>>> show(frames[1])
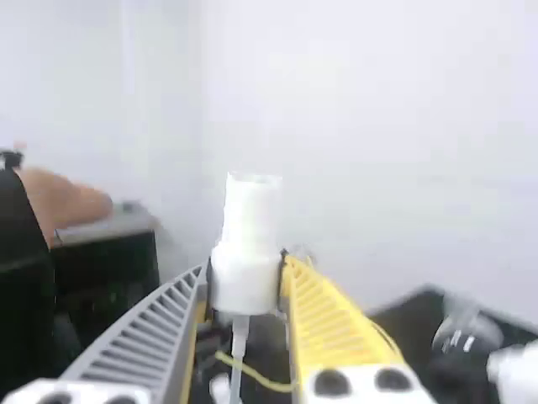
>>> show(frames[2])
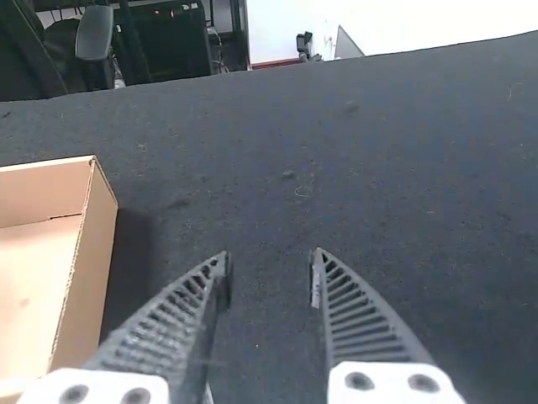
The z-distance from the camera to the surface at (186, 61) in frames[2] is 145.2 cm.
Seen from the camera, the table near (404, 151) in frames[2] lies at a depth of 39.3 cm.
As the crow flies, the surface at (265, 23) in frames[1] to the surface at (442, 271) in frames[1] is 73.5 cm.
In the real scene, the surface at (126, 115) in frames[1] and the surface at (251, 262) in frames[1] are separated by 142.5 cm, point to point.
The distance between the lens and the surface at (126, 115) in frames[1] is 142.6 cm.
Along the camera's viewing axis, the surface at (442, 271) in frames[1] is 77.7 cm out.
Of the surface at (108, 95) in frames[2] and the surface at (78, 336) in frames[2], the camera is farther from the surface at (108, 95) in frames[2].
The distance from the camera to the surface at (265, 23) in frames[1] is 100.2 cm.
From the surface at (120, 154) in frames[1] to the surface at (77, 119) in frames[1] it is 19.0 cm.
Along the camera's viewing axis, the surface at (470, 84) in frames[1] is 64.8 cm out.
